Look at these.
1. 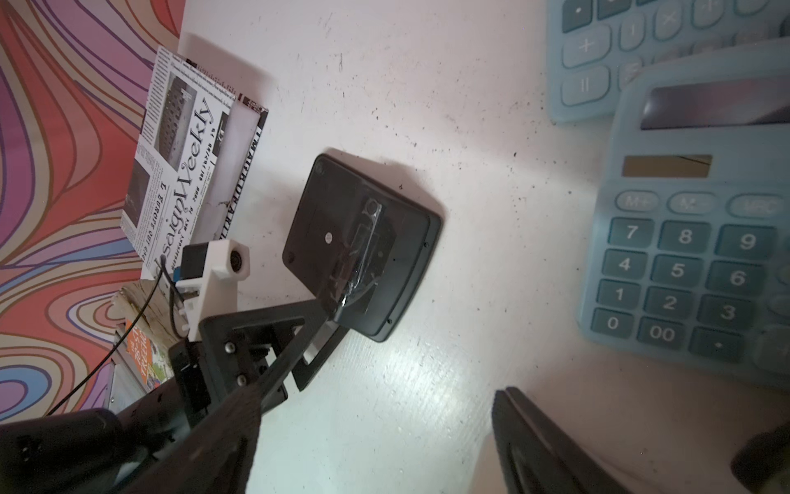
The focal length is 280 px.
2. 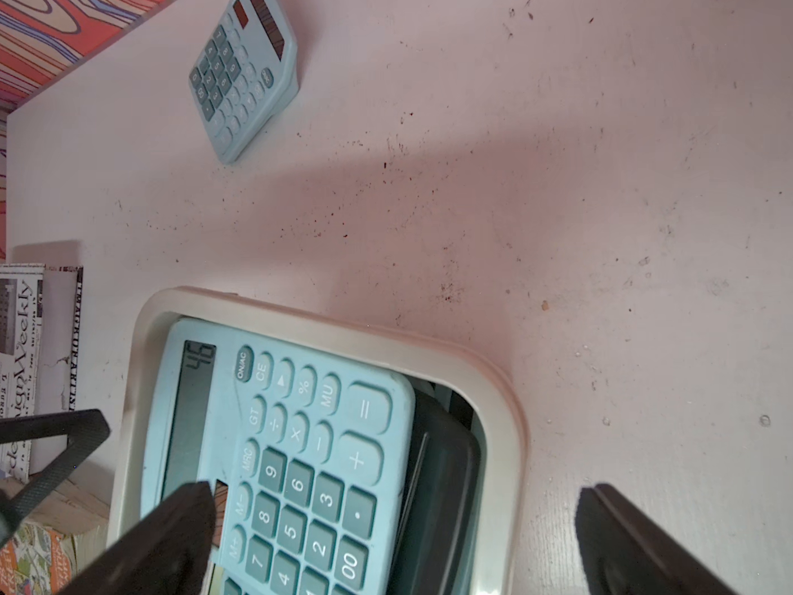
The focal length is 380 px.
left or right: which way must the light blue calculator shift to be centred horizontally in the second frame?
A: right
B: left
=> A
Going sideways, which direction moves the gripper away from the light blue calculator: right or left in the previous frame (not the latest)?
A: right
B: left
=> B
